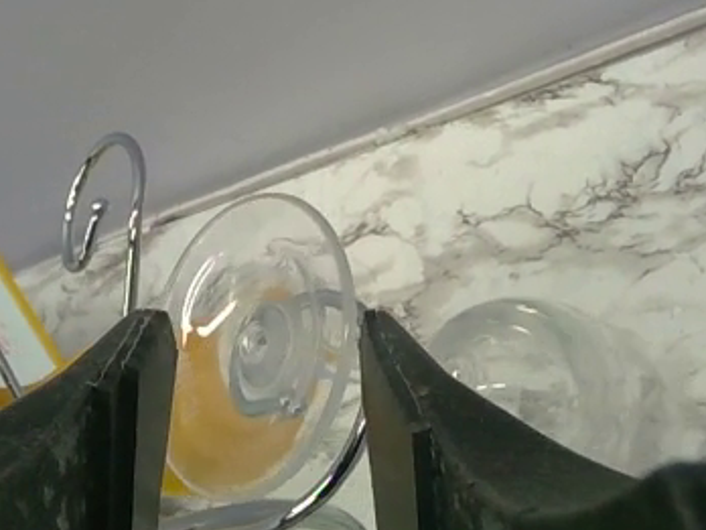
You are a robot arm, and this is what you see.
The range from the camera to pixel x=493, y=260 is 22 in.
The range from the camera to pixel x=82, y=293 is 33 in.
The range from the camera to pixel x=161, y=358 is 5 in.
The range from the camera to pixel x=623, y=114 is 21 in.
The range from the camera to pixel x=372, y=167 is 26 in.
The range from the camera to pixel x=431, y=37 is 22 in.
